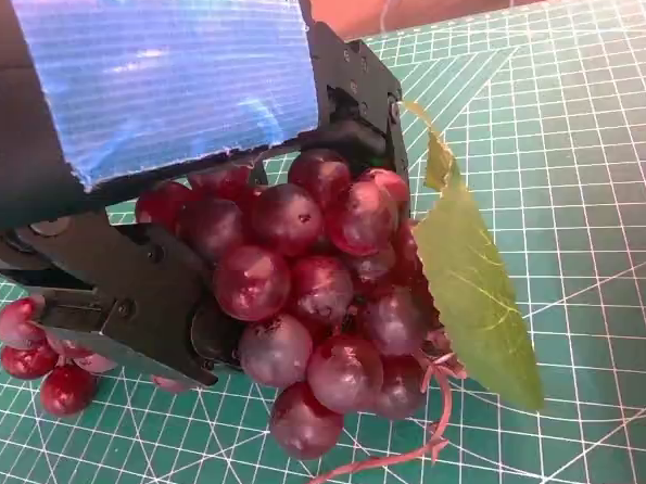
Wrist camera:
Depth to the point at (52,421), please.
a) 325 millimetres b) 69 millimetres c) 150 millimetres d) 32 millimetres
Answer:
c
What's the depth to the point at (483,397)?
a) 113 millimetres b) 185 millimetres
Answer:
a
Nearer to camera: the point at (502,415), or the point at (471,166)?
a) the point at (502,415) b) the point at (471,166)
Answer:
a
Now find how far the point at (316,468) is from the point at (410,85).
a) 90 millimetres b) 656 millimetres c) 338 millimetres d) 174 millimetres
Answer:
d
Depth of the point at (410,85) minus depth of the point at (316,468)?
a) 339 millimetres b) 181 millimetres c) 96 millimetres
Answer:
c
